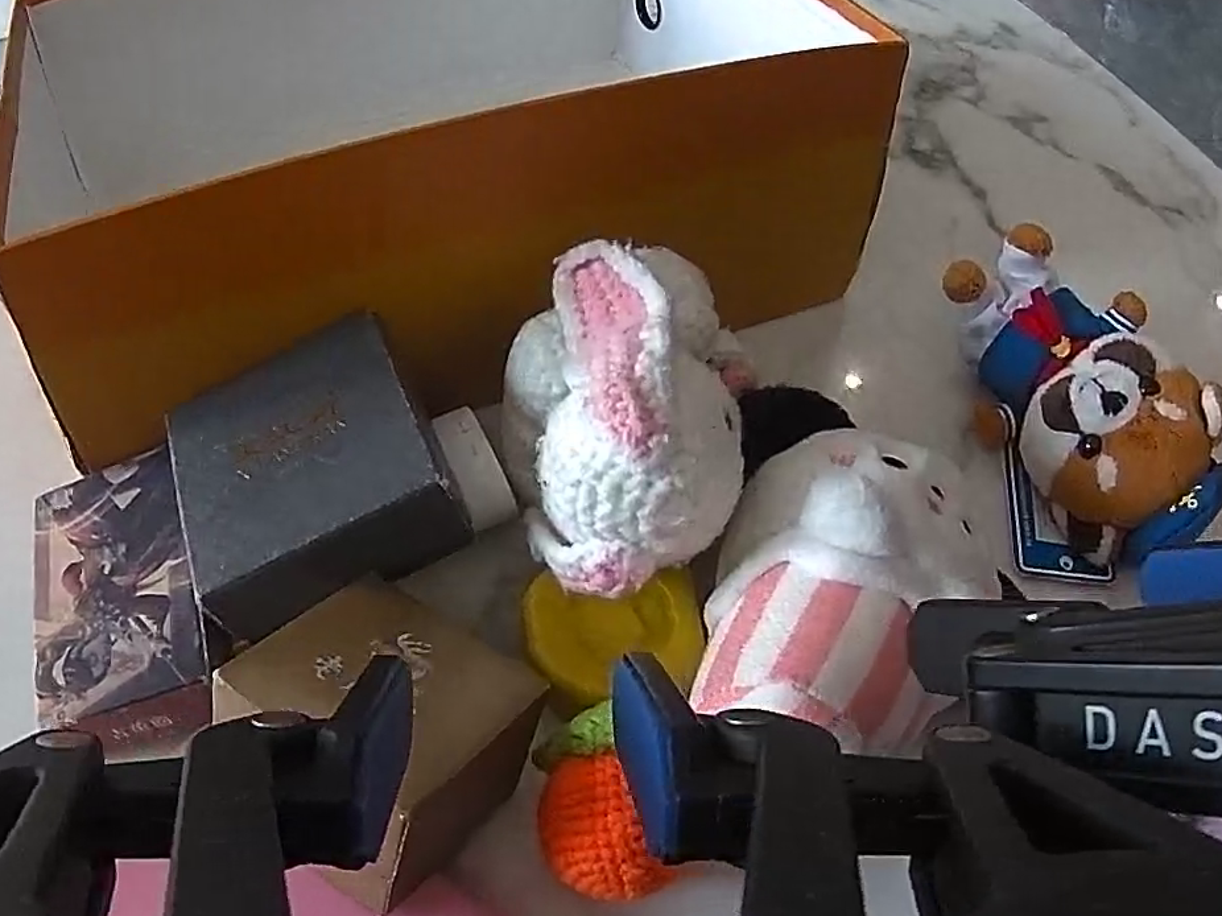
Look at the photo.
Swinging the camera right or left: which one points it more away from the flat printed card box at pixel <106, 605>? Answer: Right
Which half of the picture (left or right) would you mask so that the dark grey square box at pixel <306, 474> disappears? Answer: Left
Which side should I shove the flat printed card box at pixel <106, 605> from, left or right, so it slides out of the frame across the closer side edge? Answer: Right
